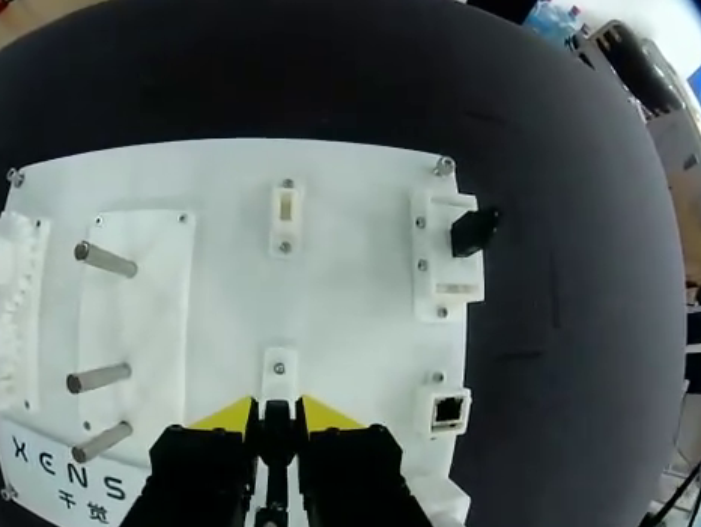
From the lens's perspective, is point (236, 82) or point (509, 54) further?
point (509, 54)

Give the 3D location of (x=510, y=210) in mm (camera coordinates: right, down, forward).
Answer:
(107, -36, 189)

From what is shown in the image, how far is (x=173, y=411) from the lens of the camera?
4.63 inches

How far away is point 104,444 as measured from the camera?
84 mm

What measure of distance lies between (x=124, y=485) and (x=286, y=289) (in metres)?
0.14

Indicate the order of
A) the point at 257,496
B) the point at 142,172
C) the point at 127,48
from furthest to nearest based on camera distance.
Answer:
the point at 127,48
the point at 142,172
the point at 257,496

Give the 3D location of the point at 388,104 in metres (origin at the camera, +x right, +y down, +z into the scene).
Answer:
(0.028, -0.101, 0.186)

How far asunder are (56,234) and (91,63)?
157 millimetres

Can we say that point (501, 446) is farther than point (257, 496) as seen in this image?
Yes

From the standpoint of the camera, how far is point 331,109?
177 mm

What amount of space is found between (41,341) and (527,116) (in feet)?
1.22

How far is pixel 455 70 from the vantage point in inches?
8.16

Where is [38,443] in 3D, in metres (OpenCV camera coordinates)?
(-0.179, 0.106, 0.094)

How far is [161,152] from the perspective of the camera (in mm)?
145

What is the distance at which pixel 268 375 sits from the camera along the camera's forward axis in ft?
0.44

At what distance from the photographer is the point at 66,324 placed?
116mm

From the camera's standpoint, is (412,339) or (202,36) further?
(202,36)

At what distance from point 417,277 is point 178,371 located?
0.12 metres

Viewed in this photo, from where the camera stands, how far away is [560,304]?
18.6cm

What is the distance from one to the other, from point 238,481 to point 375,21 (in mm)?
293

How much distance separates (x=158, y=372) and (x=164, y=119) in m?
0.15

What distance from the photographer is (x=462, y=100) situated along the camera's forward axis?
7.90 inches

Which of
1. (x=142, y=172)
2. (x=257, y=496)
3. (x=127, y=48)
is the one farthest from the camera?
(x=127, y=48)
